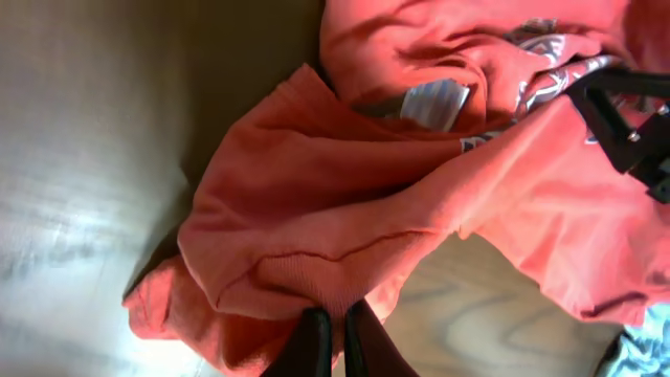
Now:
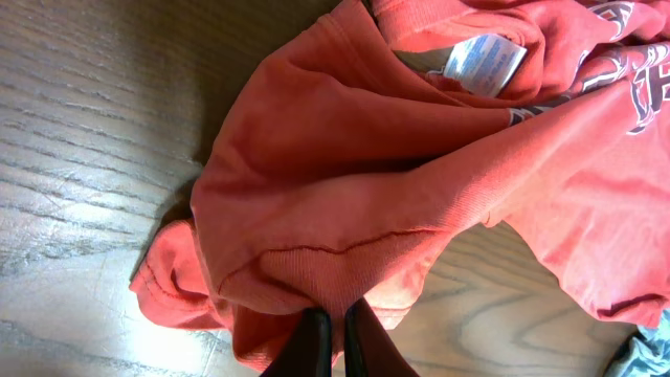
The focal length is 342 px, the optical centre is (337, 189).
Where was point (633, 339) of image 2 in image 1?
[621, 338]
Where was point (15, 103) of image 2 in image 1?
[28, 120]
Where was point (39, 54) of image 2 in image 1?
[50, 78]
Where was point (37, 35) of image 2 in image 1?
[49, 61]
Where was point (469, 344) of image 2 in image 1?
[456, 344]
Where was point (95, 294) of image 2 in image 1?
[96, 294]
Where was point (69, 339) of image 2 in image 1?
[71, 337]
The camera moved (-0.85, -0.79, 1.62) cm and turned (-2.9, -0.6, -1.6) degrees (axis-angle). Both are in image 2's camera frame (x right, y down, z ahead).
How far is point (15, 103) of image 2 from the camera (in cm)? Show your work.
In image 1: (28, 120)
Lens distortion: small
With the camera's turn undone = (28, 120) rotated by (2.9, 0.6, 1.6) degrees = (33, 94)
Disparity in x = 33 − 15 = 18 px
Pixels from centre = 33 − 337 = -304 px
Depth = (focal length × move right − pixels from centre × move ahead) ÷ disparity = (342 × (-0.85) − (-304) × 1.62) ÷ 18 = (-290.7 − (-492.48)) ÷ 18 = 201.78 ÷ 18 = 11.2 cm
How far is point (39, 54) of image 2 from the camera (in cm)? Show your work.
In image 1: (50, 78)
Lens distortion: small
With the camera's turn undone = (50, 78) rotated by (2.9, 0.6, 1.6) degrees = (54, 52)
Disparity in x = 54 − 39 = 15 px
Pixels from centre = 54 − 337 = -283 px
Depth = (focal length × move right − pixels from centre × move ahead) ÷ disparity = (342 × (-0.85) − (-283) × 1.62) ÷ 15 = (-290.7 − (-458.46)) ÷ 15 = 167.76 ÷ 15 = 11.2 cm
